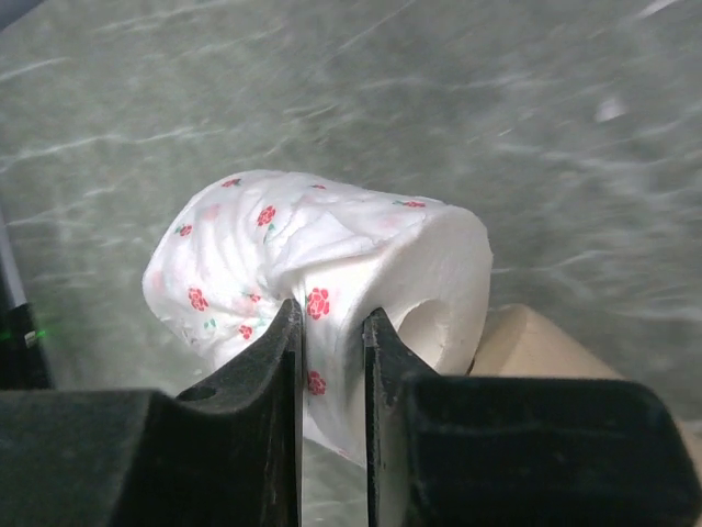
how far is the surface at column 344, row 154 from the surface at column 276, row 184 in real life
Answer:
About 125 millimeters
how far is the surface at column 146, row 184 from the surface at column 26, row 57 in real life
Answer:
About 178 millimeters
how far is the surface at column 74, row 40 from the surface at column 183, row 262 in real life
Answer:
About 312 millimeters
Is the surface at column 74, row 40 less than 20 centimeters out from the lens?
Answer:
No
